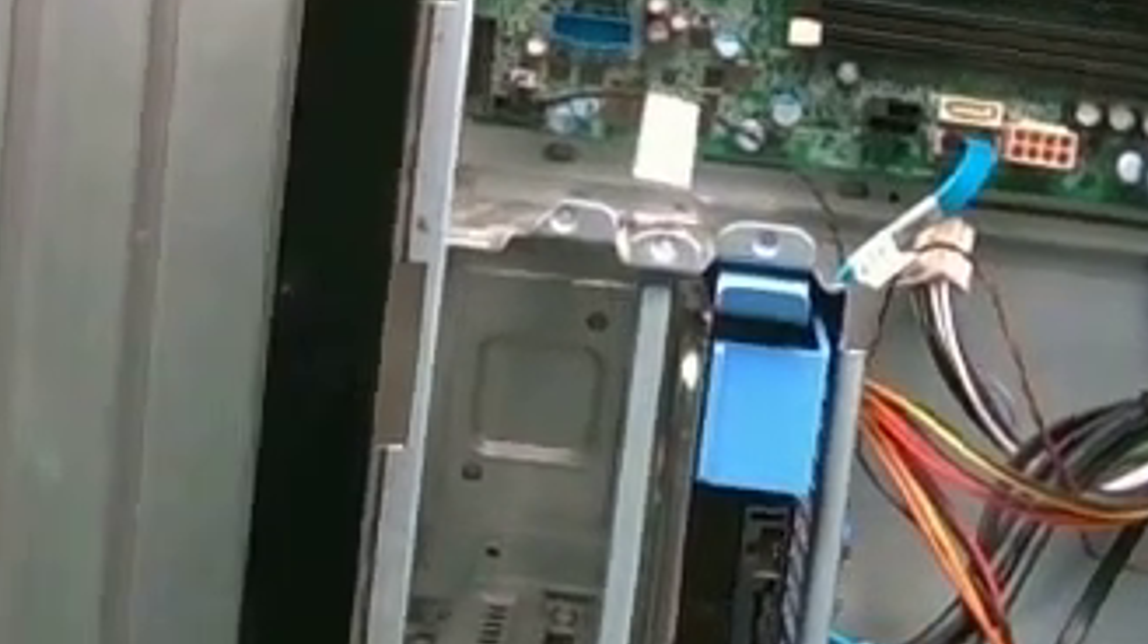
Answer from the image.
the blue latch at (757, 435) actual length	0.041 m
the blue latch at (757, 435) camera range	0.254 m
true width of the blue latch at (757, 435)	0.022 m
